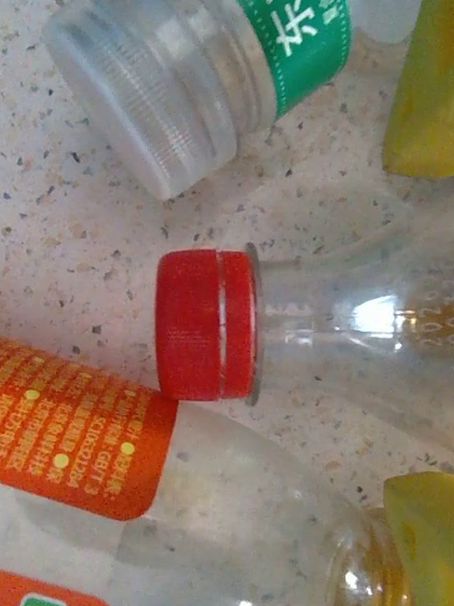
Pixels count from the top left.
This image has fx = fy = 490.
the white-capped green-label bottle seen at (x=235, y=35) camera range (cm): 8.7
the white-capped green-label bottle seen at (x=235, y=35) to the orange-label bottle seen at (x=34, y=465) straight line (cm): 7.9
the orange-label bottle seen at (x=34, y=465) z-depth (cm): 7.3
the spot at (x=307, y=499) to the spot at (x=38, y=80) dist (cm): 12.3
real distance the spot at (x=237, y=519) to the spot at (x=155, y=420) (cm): 2.2
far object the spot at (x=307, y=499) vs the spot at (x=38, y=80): spot at (x=38, y=80)
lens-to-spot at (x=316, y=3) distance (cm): 8.9
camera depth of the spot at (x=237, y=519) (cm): 8.3
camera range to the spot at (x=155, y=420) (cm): 8.7
